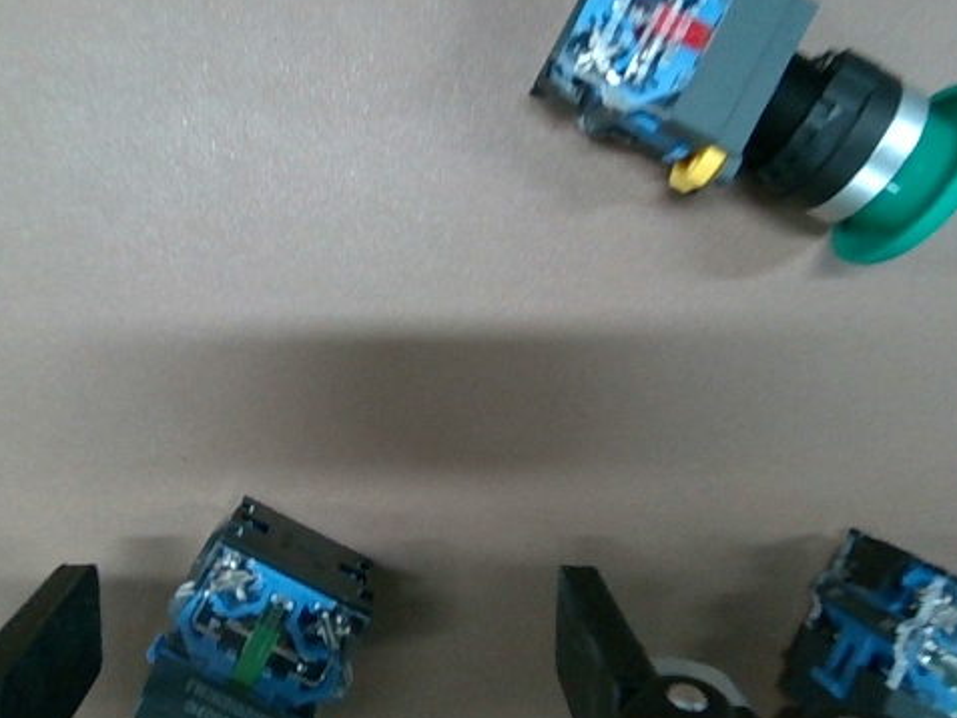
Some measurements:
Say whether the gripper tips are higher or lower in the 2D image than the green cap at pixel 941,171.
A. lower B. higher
A
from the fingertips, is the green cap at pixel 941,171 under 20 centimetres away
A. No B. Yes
B
